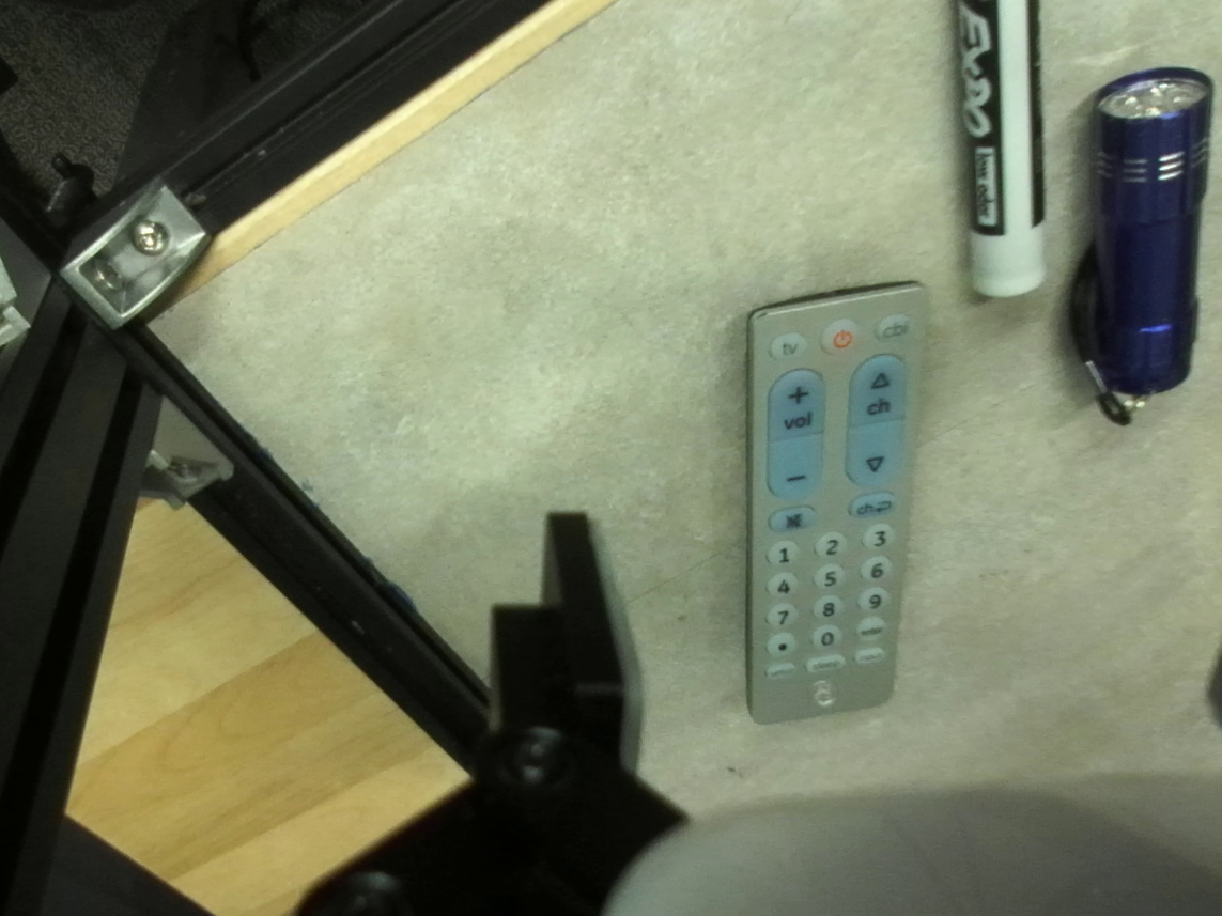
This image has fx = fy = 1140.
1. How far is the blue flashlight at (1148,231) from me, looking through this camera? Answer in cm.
Somewhere near 29.4 centimeters.
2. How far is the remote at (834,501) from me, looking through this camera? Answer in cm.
Somewhere near 33.5 centimeters.
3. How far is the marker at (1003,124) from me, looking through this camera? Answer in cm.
Somewhere near 27.8 centimeters.
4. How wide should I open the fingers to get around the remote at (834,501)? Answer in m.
Something like 0.049 meters.
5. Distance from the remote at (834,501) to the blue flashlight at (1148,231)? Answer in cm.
They're about 10.5 centimeters apart.
